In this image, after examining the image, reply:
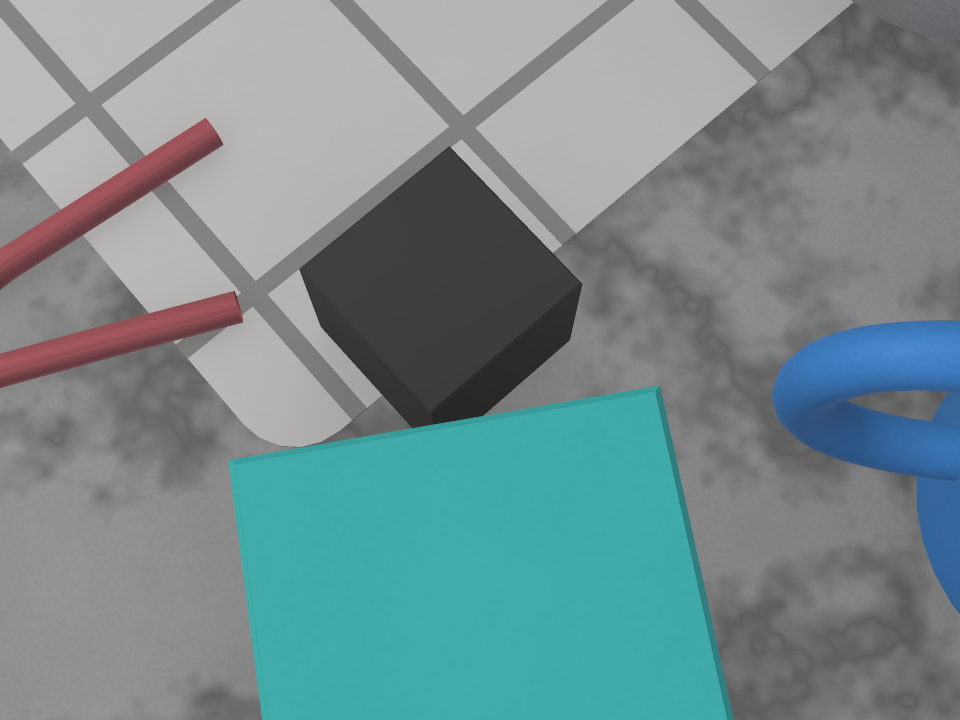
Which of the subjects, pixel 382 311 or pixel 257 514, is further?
pixel 382 311

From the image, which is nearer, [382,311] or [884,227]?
[382,311]

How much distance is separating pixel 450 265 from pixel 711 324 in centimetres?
6.1

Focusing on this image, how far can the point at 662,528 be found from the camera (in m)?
0.19

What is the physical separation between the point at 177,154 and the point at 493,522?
0.12 metres

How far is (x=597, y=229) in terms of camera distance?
0.897 feet

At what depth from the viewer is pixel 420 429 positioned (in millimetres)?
198

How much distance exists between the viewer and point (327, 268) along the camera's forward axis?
0.23 m

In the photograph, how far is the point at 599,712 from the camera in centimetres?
18.7

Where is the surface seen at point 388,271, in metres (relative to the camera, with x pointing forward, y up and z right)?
(0.234, 0.015, -0.016)

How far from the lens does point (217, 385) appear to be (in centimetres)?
26.4

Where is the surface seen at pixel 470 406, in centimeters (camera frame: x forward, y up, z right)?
(24.6, -0.8, -0.2)

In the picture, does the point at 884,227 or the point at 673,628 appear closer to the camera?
the point at 673,628

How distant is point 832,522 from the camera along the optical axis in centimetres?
25.7

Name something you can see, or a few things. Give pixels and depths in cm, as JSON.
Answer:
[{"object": "block", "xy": [443, 296], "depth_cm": 23.3}]

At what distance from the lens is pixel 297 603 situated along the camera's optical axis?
7.50 inches

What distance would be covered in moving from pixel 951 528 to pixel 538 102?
4.54 inches

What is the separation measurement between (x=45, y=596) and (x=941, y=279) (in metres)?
0.18
